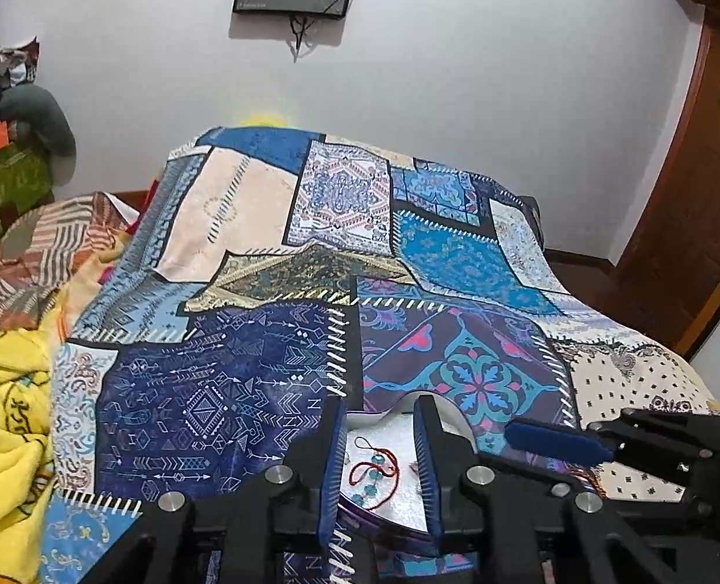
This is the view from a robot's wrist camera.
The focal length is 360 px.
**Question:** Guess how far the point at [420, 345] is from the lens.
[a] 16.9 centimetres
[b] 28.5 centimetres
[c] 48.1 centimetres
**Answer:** [b] 28.5 centimetres

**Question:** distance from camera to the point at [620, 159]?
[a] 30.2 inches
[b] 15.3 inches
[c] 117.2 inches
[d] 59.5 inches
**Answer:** [d] 59.5 inches

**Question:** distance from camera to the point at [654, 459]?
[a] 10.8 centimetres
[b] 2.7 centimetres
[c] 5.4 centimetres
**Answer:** [a] 10.8 centimetres

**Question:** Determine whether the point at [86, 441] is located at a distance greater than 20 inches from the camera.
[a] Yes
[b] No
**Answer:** [b] No

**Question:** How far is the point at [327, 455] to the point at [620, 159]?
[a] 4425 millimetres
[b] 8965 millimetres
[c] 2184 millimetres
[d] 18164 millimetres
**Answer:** [c] 2184 millimetres

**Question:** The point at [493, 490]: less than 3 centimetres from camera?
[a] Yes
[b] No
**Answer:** [b] No

